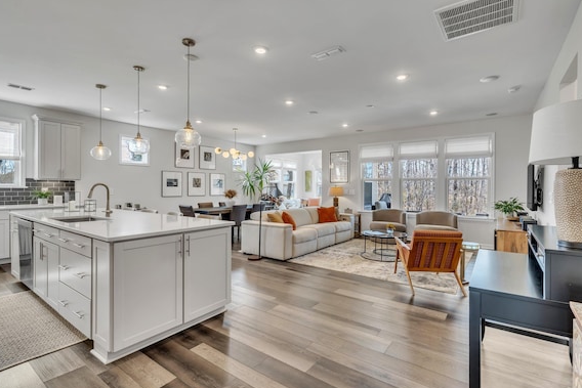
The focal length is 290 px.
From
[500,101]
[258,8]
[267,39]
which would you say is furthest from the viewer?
[500,101]

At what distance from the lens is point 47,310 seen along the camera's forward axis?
10.1 feet

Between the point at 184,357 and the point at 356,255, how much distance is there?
3924 mm

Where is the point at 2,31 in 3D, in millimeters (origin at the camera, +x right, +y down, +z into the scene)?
(-2798, -1583, 2892)

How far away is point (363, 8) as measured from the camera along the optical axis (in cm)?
244

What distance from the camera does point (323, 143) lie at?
8764mm

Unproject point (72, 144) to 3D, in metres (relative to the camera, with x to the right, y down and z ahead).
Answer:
(-4.27, -0.96, 5.78)

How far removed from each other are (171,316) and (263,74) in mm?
3051

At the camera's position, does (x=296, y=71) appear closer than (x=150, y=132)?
Yes

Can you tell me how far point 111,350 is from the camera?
7.05 ft

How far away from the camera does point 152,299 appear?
7.82 feet

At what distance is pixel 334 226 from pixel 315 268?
2128 millimetres

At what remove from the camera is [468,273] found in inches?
171

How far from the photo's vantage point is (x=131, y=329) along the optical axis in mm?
2259

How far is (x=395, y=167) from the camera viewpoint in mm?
7438

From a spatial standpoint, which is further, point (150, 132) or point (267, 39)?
point (150, 132)

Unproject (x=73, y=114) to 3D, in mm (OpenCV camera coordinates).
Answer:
(-4416, -1624, 6006)

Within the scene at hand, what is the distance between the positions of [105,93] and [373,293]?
5046mm

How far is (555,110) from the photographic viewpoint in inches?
51.1

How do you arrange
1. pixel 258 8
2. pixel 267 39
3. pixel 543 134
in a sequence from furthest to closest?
pixel 267 39, pixel 258 8, pixel 543 134

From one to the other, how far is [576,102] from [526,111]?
564 centimetres

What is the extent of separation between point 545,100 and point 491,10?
99.9 inches

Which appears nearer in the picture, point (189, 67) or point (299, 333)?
point (299, 333)
